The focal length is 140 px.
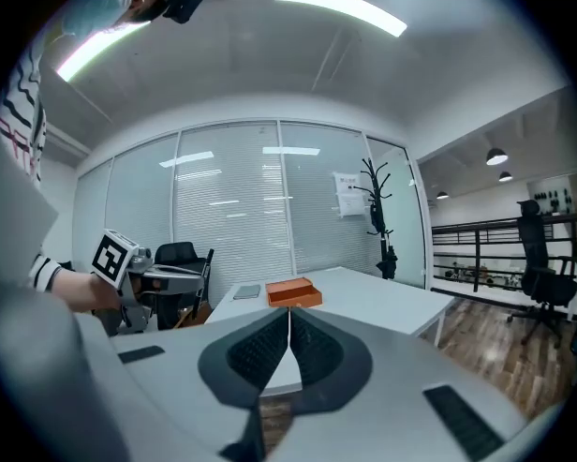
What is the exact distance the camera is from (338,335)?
2.41 inches

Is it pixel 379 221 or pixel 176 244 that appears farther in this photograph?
pixel 379 221

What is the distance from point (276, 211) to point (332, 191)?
61.0 centimetres

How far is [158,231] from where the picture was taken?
3.501ft

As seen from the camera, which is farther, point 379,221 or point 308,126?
point 308,126

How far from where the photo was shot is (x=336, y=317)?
86mm

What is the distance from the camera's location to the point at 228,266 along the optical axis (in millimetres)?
1165

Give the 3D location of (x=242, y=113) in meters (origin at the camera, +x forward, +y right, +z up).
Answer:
(1.311, -0.522, 1.341)

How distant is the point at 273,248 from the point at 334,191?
2.800 ft

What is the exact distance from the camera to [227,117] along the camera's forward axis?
1279mm

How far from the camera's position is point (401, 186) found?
1.684m

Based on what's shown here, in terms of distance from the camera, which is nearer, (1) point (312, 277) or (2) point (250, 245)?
(1) point (312, 277)

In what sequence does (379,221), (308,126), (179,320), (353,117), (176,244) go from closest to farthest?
(179,320)
(176,244)
(379,221)
(308,126)
(353,117)

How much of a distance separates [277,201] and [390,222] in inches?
56.99

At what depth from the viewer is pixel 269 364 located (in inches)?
2.91

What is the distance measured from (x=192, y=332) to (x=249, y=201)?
1.265 m

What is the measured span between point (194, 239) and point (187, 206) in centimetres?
31.6

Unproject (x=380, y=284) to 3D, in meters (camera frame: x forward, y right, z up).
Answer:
(0.707, 0.538, -0.307)

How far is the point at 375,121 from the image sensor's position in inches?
64.47

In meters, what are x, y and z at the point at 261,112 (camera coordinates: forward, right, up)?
(1.350, -0.302, 1.363)

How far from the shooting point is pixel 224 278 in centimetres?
114.9

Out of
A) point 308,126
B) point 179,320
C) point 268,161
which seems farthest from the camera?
point 308,126

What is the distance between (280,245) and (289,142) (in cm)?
108.2
